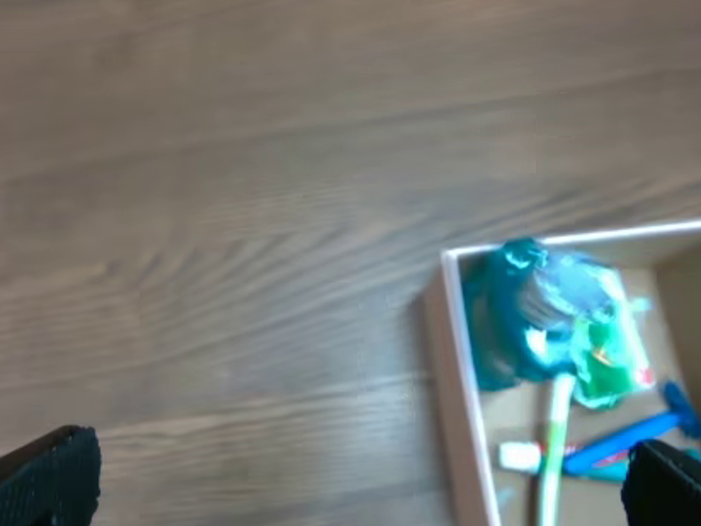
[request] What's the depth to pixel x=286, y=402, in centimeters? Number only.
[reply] 39.2
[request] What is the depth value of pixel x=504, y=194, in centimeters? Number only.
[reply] 44.2
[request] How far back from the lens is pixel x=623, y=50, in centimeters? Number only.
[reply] 48.5
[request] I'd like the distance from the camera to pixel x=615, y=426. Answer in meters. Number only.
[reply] 0.390
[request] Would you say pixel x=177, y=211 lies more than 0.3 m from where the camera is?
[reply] Yes.
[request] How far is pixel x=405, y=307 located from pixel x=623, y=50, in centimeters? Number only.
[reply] 30.8
